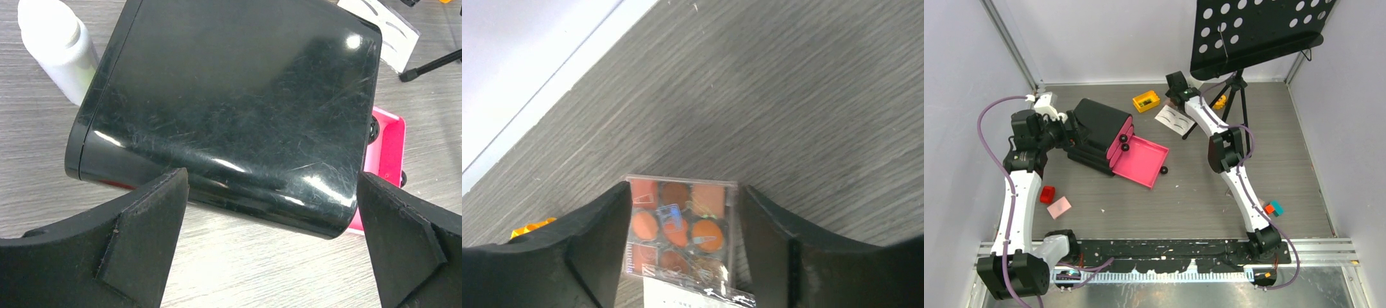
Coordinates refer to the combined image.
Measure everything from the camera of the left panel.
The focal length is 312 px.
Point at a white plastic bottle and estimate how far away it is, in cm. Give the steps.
Location: (56, 38)
Edges: (38, 62), (83, 24)
Size in the image = sqrt((83 - 38)^2 + (62 - 24)^2) = 59 px
Physical size ≈ 4.4 cm
Distance = focal length * physical size / size in the image = 312 * 4.4 / 59 = 23.3 cm
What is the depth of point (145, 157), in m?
0.17
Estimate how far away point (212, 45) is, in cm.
20.6
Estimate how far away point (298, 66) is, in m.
0.23
